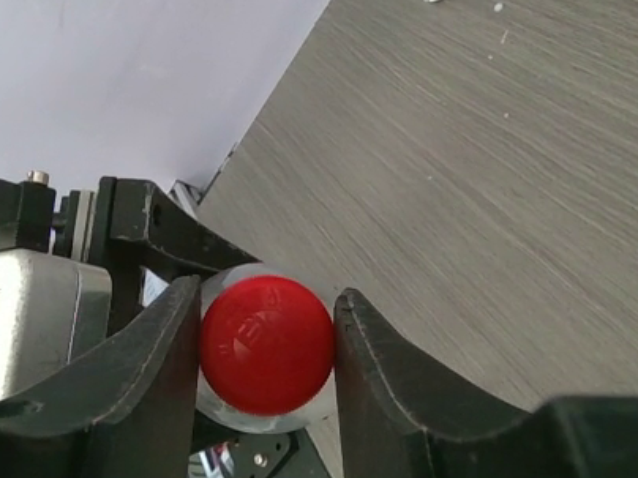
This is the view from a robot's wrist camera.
Input: Judging from the image, how far is the point at column 46, row 305 from the point at column 174, row 311, in cm?
Output: Around 3.3 centimeters
Input: Tell me the distance from the viewpoint to the point at column 174, row 311. Report lengths in cm.
Output: Around 11.9 centimeters
Input: From the camera, how far is the point at column 40, row 103, in cm?
Output: Around 65.8 centimeters
Input: Please report the distance between the lens and the point at column 46, row 305. Report lengths in cm.
Output: Around 13.0 centimeters
Input: What distance separates the point at column 496, row 248 from the point at column 452, row 262, in cm?
Output: Around 3.5 centimeters
Input: Where along the depth axis is the point at column 496, row 248, counting from the camera, in cm?
Output: Around 42.3 centimeters
Input: Taking 6.1 centimeters as the threshold, is the point at column 8, row 295 beyond it from the camera? Answer yes or no.
Output: Yes
